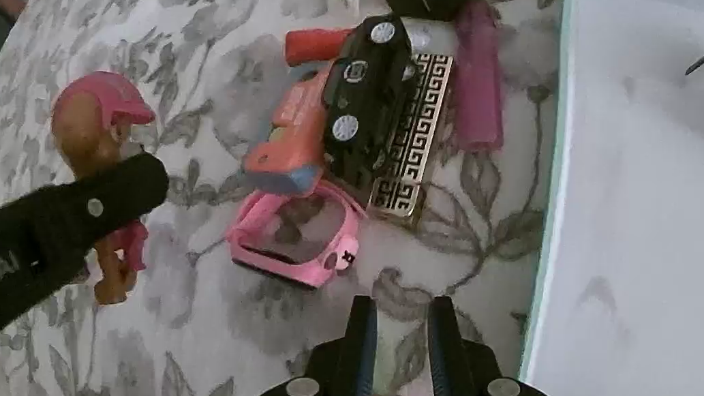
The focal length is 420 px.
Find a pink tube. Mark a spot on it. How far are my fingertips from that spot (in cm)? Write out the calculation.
Where the fingertips would meet: pixel (400, 314), depth ≈ 12.9 cm
Pink tube: pixel (482, 80), depth ≈ 18.5 cm
Ahead = object depth - fingertip depth = 18.5 - 12.9 = 5.6 cm
Right of the fingertips ≈ 3.8 cm
Down from the fingertips ≈ -9.1 cm
Distance = √(ahead² + right² + down²) = √(5.6² + 3.8² + (-9.1)²) = 11.3 cm
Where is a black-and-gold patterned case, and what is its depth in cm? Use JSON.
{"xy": [414, 141], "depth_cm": 17.8}
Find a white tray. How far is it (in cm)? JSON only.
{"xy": [696, 264], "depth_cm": 14.2}
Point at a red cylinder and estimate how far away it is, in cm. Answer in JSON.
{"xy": [315, 43], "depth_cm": 19.8}
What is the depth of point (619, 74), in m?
0.173
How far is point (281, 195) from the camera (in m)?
0.195
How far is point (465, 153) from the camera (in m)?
0.186
